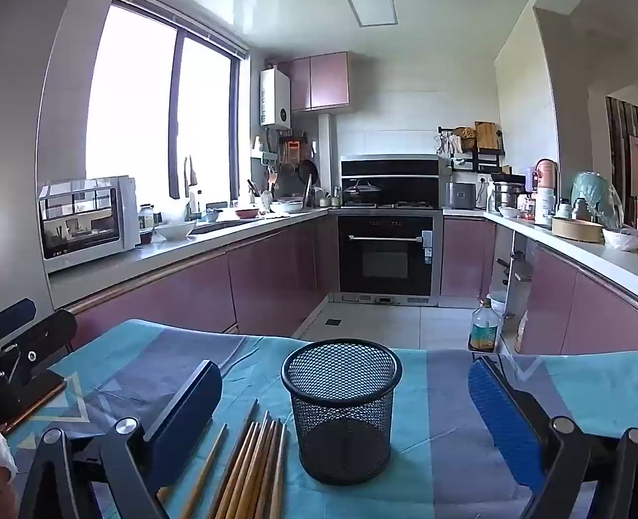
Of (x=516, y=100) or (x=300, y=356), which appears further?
(x=516, y=100)

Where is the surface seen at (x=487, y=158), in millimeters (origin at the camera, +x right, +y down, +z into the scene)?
(1504, -947, 2358)

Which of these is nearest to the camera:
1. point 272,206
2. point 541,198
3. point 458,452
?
point 458,452

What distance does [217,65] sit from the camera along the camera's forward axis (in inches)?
77.28

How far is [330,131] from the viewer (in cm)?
274.0

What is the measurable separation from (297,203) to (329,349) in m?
1.946

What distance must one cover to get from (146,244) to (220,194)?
130.8 centimetres

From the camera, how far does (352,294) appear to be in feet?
8.285

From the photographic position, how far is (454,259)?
2173 mm

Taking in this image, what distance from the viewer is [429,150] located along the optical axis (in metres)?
2.544

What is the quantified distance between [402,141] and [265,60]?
4.888 feet

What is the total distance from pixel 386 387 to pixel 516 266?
5.255 ft

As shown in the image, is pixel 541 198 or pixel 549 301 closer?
pixel 549 301

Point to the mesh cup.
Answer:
[342, 406]

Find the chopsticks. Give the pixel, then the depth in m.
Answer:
[248, 481], 0.193 m

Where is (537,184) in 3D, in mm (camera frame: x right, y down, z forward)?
(1253, -462, 1395)

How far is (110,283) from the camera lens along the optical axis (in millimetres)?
640

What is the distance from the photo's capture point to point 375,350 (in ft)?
0.771

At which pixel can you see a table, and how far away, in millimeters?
(590, 391), 223 millimeters

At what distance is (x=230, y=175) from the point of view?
92.62 inches
